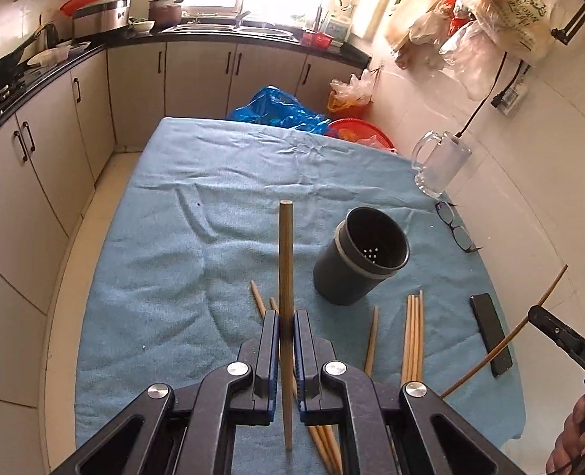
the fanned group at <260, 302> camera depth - 0.282 m
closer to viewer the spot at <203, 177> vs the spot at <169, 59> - The spot at <203, 177>
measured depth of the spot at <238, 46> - 1.025 m
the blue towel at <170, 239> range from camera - 0.302 m
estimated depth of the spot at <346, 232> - 0.249 m
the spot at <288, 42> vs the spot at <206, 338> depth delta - 0.811 m
